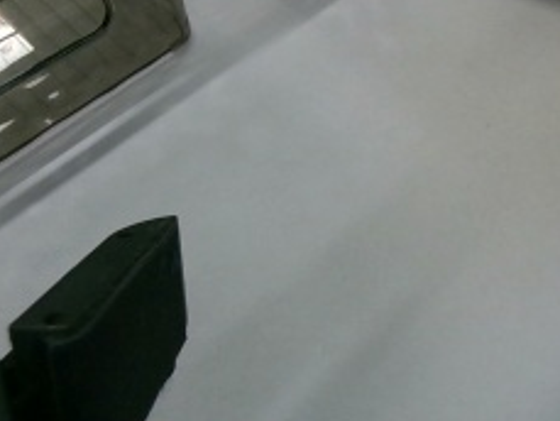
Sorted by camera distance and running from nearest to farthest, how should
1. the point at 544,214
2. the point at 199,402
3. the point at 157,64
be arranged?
1. the point at 199,402
2. the point at 544,214
3. the point at 157,64

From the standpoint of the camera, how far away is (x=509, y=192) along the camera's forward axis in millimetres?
203

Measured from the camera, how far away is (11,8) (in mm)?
255

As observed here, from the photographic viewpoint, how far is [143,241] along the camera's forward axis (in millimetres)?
88

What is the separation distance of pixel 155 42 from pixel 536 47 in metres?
0.171

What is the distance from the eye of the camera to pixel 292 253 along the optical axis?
0.199 meters

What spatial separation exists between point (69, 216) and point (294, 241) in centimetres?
8.6

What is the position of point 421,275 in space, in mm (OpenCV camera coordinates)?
(53, 24, 191)

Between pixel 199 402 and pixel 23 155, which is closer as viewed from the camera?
pixel 199 402

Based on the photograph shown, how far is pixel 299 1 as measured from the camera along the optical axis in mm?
253

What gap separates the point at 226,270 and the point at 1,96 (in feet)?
0.330

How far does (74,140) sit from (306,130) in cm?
9.4

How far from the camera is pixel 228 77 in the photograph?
9.29 inches

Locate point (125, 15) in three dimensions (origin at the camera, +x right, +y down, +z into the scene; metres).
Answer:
(-0.058, -0.075, 0.211)

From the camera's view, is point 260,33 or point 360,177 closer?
point 360,177

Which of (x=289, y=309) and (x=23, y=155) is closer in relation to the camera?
(x=289, y=309)

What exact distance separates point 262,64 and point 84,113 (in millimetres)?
78

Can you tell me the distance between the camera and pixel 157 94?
0.234 m

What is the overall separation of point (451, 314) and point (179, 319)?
0.395 feet

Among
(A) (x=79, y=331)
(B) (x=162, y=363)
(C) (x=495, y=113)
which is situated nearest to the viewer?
(A) (x=79, y=331)

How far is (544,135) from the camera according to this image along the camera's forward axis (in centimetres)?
21.3

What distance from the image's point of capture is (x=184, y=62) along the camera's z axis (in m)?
0.241

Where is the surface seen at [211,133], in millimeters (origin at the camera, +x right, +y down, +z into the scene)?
(-27, -32, 224)
